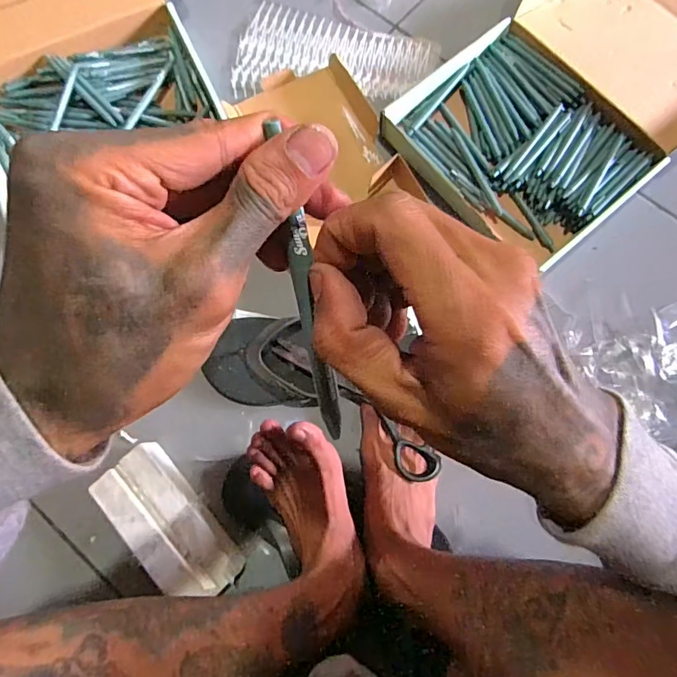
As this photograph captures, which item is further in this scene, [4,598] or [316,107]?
[316,107]

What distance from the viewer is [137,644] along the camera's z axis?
303 millimetres

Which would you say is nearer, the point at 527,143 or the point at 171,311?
the point at 171,311

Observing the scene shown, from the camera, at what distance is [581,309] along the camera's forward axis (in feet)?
2.014

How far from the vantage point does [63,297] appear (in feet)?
0.462

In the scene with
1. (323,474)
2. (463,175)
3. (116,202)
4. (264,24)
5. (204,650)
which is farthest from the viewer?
(264,24)

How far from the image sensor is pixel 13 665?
250mm

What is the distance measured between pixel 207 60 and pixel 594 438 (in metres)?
0.740

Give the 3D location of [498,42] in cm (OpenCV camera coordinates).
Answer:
(23.1, -42.6, 63.8)

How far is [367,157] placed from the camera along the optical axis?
2.176 feet

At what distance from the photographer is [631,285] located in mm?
610

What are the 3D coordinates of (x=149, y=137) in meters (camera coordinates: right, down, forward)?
(-0.056, -0.061, 0.144)

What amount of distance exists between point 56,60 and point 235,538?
2.201 ft

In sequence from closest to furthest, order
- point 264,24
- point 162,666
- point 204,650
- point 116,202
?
1. point 116,202
2. point 162,666
3. point 204,650
4. point 264,24

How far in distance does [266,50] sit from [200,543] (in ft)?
2.185

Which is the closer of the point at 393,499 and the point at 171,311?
the point at 171,311

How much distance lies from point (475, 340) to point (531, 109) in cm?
62.7

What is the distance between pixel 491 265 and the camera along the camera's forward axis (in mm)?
155

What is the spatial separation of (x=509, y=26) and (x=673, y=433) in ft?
1.905

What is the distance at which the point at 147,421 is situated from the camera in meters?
0.623

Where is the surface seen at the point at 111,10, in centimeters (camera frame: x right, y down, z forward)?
(-31.9, -46.5, 66.2)

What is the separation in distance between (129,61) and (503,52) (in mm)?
536

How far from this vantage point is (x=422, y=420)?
6.95 inches
